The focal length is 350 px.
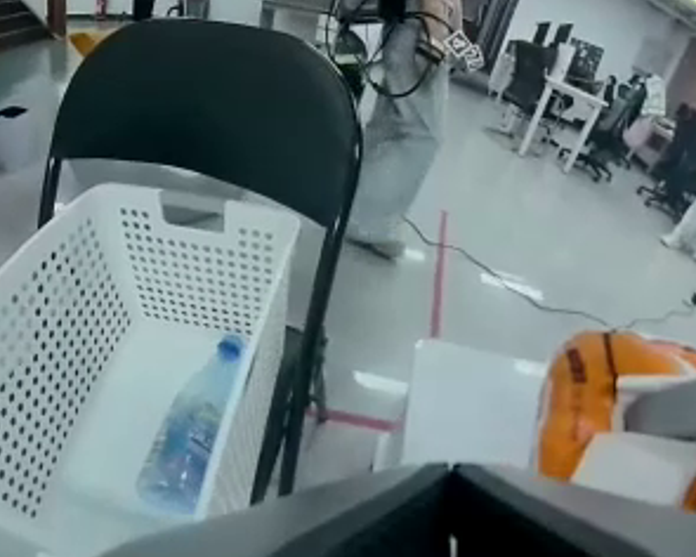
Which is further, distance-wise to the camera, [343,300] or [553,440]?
[343,300]

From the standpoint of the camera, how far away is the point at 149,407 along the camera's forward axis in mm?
418

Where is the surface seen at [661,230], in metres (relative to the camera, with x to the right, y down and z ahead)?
(2.720, -0.462, 2.339)

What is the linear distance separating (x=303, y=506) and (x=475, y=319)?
1223 millimetres

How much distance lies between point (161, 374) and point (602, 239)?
2409 millimetres

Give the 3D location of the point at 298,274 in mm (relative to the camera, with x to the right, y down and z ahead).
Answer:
(-173, -13, 1270)

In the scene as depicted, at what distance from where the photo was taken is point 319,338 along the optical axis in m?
0.439

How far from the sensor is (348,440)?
2.715 ft

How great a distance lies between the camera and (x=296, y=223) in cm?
38.5

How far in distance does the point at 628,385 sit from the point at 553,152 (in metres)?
3.951

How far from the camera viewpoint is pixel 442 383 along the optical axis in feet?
1.560

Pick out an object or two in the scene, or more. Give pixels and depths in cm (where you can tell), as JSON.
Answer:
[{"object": "black chair", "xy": [213, 121], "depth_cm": 41.2}, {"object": "water bottle", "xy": [187, 428]}, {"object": "white basket", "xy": [83, 369]}]

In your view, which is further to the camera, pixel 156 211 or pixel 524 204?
pixel 524 204

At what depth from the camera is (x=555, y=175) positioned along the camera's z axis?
266.1cm

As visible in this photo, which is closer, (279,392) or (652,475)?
(652,475)

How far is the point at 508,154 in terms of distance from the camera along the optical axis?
110.61 inches

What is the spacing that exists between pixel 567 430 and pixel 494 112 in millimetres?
4782

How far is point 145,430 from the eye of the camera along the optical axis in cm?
39.5
